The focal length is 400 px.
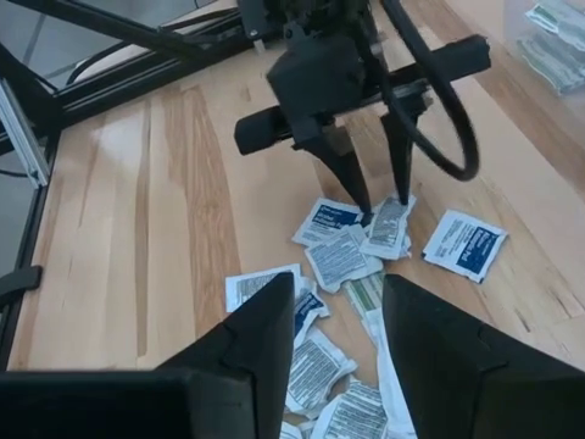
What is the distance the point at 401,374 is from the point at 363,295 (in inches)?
7.91

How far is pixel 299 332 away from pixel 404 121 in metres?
0.163

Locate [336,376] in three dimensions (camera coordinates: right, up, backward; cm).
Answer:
(3.0, -10.4, -26.1)

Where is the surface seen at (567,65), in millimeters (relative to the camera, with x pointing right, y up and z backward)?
(242, 136, -340)

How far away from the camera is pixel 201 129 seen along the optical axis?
466 mm

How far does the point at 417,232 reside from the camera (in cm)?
30.7

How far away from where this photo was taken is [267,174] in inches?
15.40

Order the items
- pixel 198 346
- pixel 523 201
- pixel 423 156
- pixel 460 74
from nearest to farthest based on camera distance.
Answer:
pixel 198 346 → pixel 460 74 → pixel 523 201 → pixel 423 156

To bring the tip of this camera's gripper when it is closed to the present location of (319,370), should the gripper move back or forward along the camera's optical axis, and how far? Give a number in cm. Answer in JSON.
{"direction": "forward", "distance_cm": 15.7}

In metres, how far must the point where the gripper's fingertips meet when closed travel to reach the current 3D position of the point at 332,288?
0.193

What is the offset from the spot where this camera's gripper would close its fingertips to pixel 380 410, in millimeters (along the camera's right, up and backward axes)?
(41, -97, -130)

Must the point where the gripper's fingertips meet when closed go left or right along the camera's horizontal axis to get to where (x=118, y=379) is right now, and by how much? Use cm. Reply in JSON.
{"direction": "left", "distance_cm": 2.8}

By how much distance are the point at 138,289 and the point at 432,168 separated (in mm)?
280

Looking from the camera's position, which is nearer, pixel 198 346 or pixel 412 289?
pixel 198 346

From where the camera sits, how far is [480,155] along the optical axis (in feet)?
1.074

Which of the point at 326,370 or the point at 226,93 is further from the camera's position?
the point at 226,93

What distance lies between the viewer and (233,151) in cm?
42.7

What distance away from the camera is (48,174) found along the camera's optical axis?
50.5cm

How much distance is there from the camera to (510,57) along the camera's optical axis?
1.244 ft

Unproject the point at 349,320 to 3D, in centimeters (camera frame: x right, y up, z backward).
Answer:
(4.1, -7.2, -28.4)

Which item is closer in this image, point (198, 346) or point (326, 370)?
point (198, 346)

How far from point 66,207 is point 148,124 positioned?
140 mm

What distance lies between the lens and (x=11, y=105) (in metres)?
0.490

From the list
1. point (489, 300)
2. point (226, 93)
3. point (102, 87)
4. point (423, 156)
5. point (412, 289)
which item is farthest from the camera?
point (102, 87)

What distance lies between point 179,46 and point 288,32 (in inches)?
12.10

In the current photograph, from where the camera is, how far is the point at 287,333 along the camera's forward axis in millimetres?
86

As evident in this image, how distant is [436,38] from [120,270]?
40.9cm
